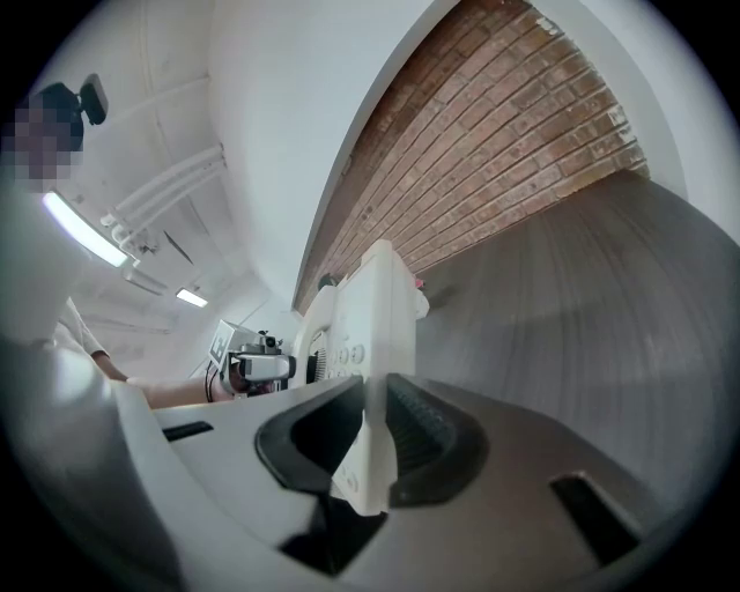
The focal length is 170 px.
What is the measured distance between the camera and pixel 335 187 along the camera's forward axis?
917 mm

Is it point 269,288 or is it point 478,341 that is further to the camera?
point 269,288

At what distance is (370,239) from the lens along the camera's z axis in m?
1.059

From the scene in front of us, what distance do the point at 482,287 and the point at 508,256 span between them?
0.132 metres

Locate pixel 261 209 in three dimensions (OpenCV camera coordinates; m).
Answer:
(-1.062, -0.752, 1.383)

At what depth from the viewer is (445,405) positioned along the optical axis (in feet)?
0.207

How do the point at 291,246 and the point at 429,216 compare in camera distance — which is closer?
the point at 429,216

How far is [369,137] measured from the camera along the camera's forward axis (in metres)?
0.608

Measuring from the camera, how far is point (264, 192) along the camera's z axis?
1.148m

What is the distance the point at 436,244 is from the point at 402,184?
31.9 centimetres

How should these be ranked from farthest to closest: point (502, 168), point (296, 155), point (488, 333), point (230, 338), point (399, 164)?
point (296, 155) > point (399, 164) > point (502, 168) > point (488, 333) > point (230, 338)

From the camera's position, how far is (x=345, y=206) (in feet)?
3.237

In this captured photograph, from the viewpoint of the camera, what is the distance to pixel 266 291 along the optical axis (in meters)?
4.326

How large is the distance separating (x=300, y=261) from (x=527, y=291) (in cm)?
172.1

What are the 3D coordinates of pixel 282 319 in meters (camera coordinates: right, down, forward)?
(-2.511, 0.808, 4.377)

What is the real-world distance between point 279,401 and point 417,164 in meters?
0.791

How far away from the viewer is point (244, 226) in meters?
2.065
